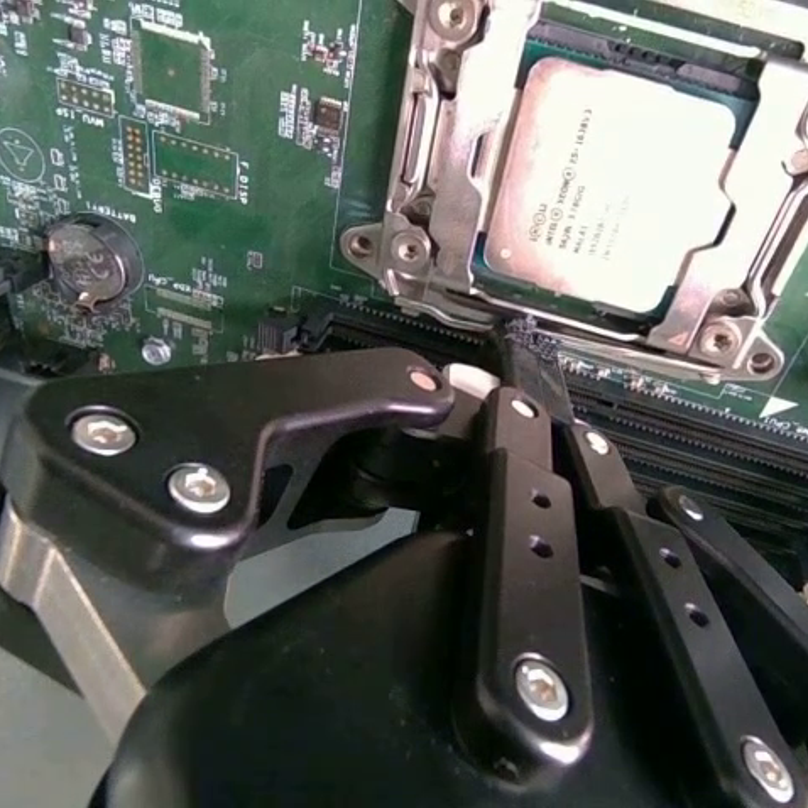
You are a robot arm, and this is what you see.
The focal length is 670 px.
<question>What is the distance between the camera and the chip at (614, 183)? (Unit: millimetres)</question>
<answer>127 mm.</answer>
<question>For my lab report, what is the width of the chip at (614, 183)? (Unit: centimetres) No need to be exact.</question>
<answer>4 cm.</answer>
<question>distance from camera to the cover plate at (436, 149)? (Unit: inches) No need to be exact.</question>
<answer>5 in.</answer>
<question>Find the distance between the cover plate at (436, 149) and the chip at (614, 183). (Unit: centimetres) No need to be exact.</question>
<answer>4 cm.</answer>
